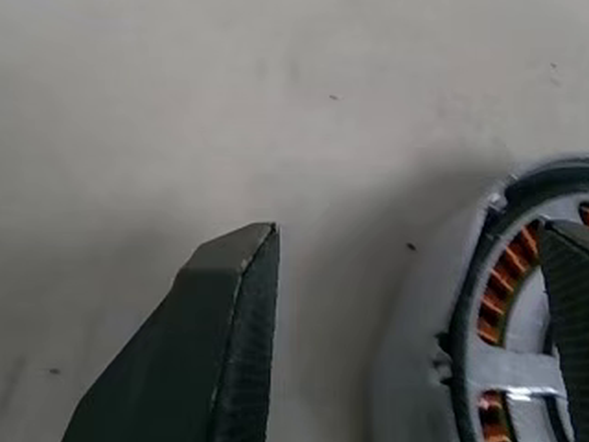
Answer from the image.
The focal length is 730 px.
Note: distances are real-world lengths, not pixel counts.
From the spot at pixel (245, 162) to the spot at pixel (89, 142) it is 2.9 cm.
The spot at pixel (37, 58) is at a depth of 13.7 cm.
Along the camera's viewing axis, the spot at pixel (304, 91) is 15.5 cm out.
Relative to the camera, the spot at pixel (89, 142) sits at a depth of 13.4 cm.
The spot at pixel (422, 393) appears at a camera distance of 11.7 cm.
